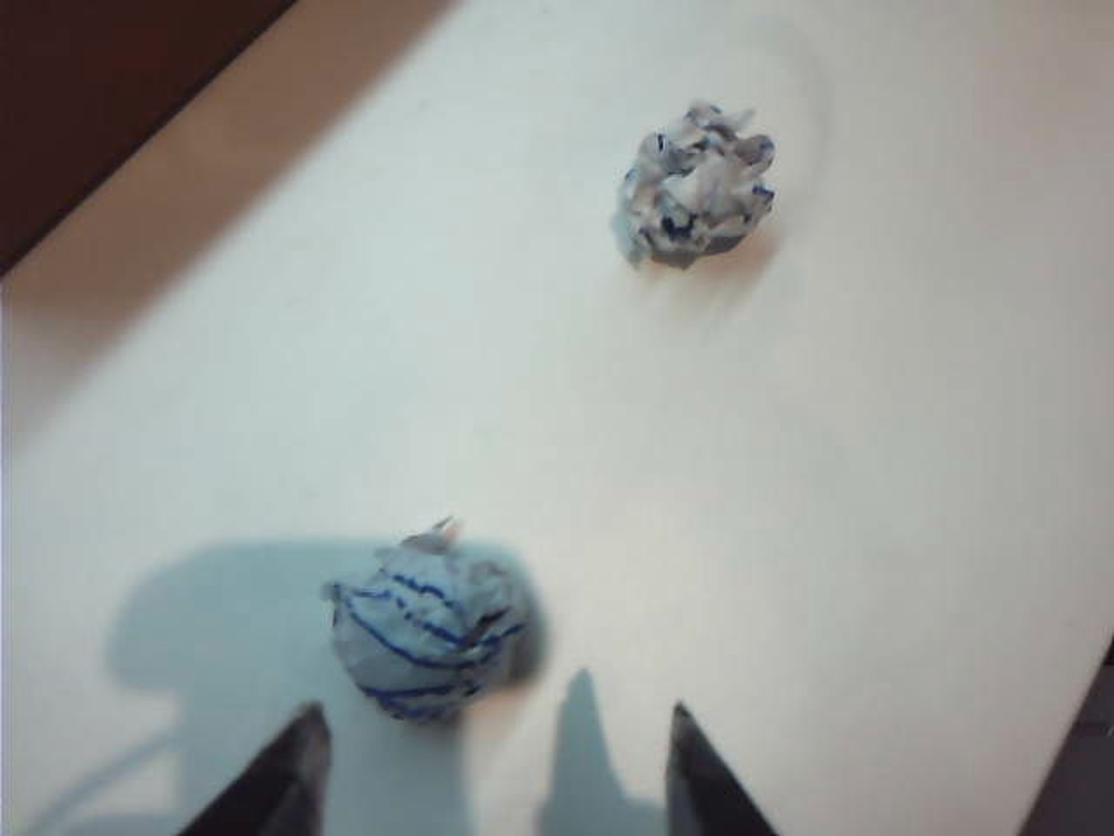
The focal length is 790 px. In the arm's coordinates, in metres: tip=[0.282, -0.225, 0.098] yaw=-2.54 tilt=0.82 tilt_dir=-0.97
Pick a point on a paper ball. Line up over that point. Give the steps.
Paper ball: at (423, 624)
Where the gripper would land: (521, 714)
Error right in the picture ≈ -0.015 m
Error up in the picture ≈ 0.015 m
Picture right, in the arm's axes = (cos(yaw), sin(yaw)) = (cos(-2.54), sin(-2.54)) = (-0.824, -0.566)
Picture up, in the arm's axes = (-sin(yaw), cos(yaw)) = (0.566, -0.824)
Move = error right * picture right + error up * picture up = -0.015 * (-0.824, -0.566) + 0.015 * (0.566, -0.824) = (0.021, -0.004) m
New position = tip + move = (0.282, -0.225) + (0.021, -0.004) = (0.303, -0.229) m
Length of the move = sqrt(0.021^2 + (-0.004)^2) = 0.021 m
Already lined up (within 0.02 m)? 0.021 >= 0.02, so no
